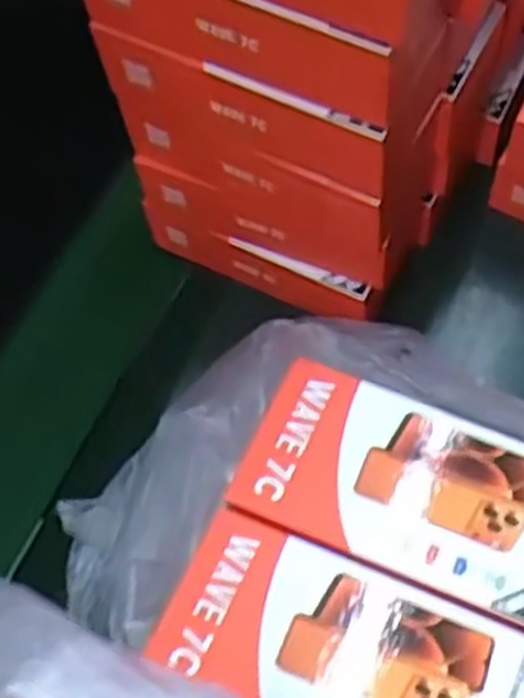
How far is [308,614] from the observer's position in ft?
1.44

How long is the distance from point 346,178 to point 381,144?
1.84 inches

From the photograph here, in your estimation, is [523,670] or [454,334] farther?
[454,334]

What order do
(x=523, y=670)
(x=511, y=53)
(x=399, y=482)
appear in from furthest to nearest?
(x=511, y=53)
(x=399, y=482)
(x=523, y=670)

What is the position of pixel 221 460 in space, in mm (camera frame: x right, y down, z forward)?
(-24, 69, 559)

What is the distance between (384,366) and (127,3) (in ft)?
0.90

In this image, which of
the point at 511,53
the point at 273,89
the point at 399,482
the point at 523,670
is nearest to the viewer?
the point at 523,670

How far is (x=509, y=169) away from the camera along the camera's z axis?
0.71 meters

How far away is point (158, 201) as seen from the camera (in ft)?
2.30

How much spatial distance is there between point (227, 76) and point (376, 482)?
242mm

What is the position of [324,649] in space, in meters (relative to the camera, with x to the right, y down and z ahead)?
(0.030, 0.146, 0.431)

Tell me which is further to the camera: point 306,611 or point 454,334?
point 454,334

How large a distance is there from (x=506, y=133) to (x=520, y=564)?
39.0 centimetres

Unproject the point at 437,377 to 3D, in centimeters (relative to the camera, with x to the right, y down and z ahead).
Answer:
(12.3, 2.0, 62.9)

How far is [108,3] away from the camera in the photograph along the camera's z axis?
0.54 meters

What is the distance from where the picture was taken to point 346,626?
1.428 ft

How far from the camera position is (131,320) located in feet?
2.47

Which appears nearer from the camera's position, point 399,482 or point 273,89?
point 399,482

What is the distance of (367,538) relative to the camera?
0.46 metres

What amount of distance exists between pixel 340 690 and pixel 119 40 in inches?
15.10

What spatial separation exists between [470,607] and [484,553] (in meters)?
0.03

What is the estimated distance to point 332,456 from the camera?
48.1cm

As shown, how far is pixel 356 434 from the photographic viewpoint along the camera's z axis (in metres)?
0.48
